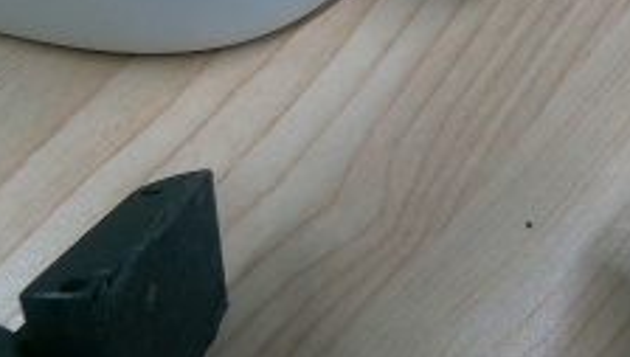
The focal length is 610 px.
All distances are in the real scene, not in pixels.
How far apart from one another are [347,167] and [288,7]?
0.034 metres

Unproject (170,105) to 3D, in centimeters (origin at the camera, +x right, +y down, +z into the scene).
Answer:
(-2.8, -1.4, 12.6)

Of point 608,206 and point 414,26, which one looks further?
point 414,26

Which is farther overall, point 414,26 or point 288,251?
point 414,26

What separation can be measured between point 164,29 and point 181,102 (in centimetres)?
1.4

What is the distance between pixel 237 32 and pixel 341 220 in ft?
0.144

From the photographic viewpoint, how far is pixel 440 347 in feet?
0.315

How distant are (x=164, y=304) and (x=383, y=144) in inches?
2.20

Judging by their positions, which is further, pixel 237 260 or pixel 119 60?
pixel 119 60

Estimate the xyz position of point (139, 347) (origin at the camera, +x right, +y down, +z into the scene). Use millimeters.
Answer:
(-19, 19, 69)

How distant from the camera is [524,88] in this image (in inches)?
4.71

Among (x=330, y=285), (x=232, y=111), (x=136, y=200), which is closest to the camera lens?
(x=136, y=200)

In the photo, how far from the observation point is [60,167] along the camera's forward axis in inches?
4.78

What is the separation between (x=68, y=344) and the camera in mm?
63

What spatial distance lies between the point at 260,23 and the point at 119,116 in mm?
33

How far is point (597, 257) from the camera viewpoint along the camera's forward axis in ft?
0.330

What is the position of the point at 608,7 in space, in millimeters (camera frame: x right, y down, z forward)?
(64, -37, 128)

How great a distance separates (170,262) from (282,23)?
0.218 feet

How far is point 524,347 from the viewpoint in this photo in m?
0.094

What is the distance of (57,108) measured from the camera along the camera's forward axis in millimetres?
129

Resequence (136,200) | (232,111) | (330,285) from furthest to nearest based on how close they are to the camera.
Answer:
1. (232,111)
2. (330,285)
3. (136,200)

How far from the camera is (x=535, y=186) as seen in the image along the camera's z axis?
0.356 feet

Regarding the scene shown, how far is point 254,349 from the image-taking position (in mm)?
100
